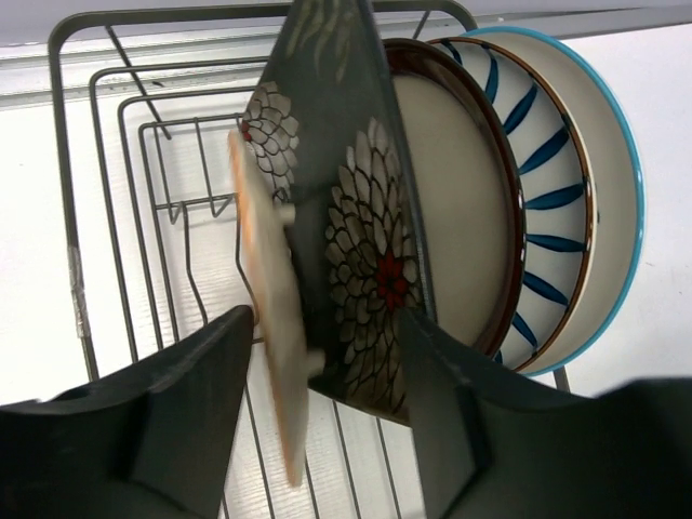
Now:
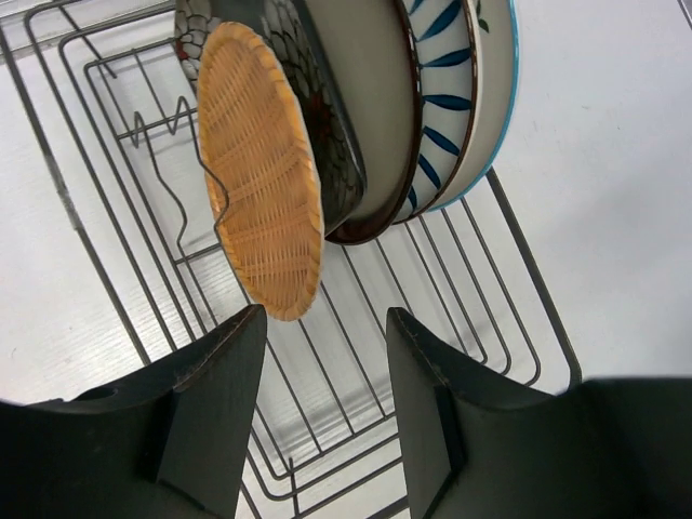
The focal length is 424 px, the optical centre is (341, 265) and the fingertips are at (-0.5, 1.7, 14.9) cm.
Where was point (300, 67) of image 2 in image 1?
[381, 221]
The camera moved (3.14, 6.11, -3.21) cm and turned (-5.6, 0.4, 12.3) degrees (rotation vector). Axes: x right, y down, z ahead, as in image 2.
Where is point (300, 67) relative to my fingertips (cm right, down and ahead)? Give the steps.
Same point in image 1: (381, 221)
Lens distortion: small
With the camera's turn undone = (381, 221) rotated by (5.6, -0.4, -12.3) degrees = (364, 172)
Parallax in y = 172 − 67 = 105 px
Pixels from centre = 172 − 265 = -93 px
Depth = (focal length × move down − pixels from centre × move ahead) / parallax = (424 × 6.11 − (-93) × (-3.21)) / 105 = (2590.64 − 298.53) / 105 = 2292.11 / 105 = 21.8 cm
Right of the camera ≈ -2.2 cm
Down from the camera ≈ -10.3 cm
Offset = (right, down, depth) − fingertips = (-2.2, -10.3, 21.8) − (-0.5, 1.7, 14.9) = (-1.7, -12.0, 6.9) cm
Would the fingertips close on that exact spot? no
